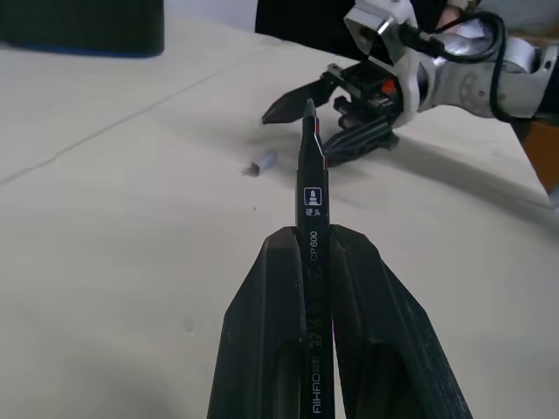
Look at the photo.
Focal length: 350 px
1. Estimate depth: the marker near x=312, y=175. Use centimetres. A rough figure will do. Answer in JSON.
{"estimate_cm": 10}
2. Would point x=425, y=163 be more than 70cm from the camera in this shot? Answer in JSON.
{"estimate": false}
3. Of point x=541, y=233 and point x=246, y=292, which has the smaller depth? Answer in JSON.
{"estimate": "point x=246, y=292"}
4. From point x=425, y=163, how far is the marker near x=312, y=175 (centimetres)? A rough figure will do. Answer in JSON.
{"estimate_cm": 28}
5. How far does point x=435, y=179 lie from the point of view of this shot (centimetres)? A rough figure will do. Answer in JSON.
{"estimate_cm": 31}
